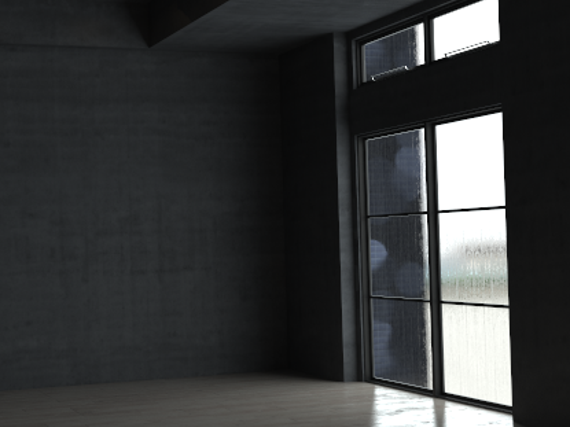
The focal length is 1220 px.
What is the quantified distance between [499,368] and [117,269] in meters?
5.07

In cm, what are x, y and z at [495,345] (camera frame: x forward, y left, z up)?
(1079, -187, -117)

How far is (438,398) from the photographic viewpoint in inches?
456

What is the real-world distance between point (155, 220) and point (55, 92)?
185 cm

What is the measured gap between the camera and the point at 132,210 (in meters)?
14.1

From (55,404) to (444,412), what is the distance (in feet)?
13.0

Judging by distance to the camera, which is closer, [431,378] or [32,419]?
[32,419]

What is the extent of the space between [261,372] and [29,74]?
14.3 feet

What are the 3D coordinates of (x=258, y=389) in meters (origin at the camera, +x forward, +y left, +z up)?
(12.85, 0.27, -1.85)

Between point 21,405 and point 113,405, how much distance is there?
974mm

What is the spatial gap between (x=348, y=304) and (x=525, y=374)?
3.63 meters

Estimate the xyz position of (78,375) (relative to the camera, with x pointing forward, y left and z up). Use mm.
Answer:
(13791, 2315, -1824)

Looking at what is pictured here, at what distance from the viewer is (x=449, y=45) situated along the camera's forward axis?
451 inches

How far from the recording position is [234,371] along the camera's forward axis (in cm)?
1447

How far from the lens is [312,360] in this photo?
14004mm

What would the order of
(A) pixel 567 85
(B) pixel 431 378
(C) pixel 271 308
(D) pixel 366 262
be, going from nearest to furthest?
1. (A) pixel 567 85
2. (B) pixel 431 378
3. (D) pixel 366 262
4. (C) pixel 271 308

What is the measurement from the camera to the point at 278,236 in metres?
14.7

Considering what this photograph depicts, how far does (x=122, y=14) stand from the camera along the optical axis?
1394cm

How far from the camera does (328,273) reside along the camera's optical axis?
13513 mm

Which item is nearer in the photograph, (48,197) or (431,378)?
(431,378)

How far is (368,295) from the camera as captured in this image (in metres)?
13.2

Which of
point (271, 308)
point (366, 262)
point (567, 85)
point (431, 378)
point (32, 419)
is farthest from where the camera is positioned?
point (271, 308)

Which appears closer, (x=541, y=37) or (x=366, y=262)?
(x=541, y=37)
